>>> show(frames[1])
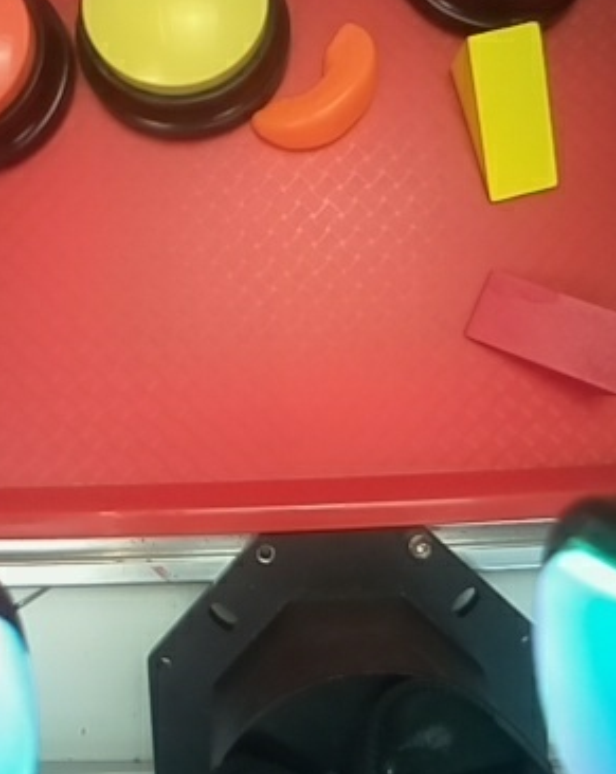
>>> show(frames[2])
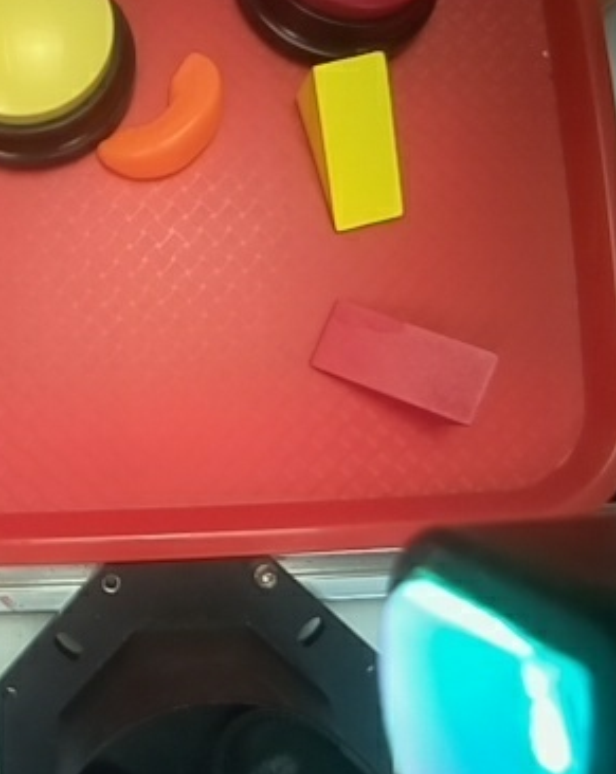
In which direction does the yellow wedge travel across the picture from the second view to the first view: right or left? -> right
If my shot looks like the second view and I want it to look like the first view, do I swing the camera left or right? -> left
